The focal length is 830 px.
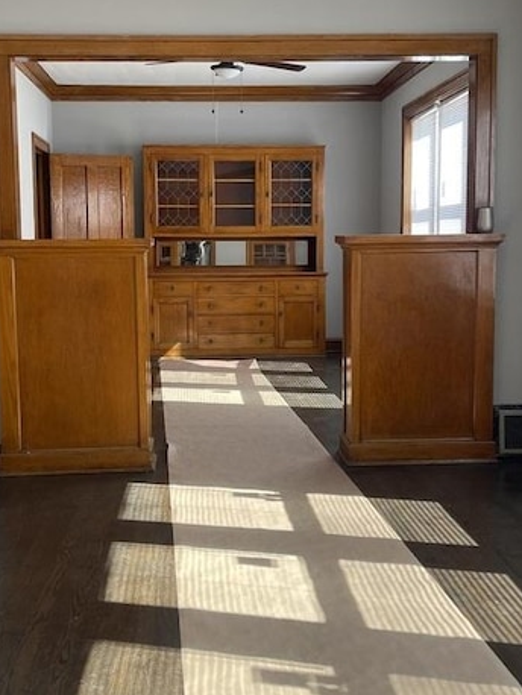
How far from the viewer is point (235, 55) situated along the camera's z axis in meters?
4.26

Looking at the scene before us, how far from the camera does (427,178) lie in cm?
680

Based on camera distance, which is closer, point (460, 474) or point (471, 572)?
point (471, 572)

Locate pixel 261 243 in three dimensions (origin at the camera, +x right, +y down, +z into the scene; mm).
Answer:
(7, -1047, 8354)

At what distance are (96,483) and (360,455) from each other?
1354mm

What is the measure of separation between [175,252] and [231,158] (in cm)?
108

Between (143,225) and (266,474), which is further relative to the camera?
(143,225)

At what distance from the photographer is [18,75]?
256 inches

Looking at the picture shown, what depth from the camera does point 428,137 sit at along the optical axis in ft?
22.2

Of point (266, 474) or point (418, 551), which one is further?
point (266, 474)

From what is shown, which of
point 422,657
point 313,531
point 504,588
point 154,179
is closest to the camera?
point 422,657

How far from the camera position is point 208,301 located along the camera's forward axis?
806 centimetres

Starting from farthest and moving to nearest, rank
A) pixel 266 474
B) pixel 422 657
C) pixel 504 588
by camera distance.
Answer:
pixel 266 474 → pixel 504 588 → pixel 422 657

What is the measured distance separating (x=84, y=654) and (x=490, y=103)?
335 cm

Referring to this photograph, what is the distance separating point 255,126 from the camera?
8.29 metres

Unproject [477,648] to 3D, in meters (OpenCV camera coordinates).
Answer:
(0.62, 0.86, 2.40)

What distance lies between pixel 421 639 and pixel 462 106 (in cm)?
443

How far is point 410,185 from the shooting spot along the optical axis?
7284mm

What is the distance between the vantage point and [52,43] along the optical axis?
4134 millimetres

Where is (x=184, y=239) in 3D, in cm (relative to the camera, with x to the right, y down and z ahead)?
(-75, -107, 813)

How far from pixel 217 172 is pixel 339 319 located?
190 centimetres

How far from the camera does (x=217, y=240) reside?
8286 millimetres

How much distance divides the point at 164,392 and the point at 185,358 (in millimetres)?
1751
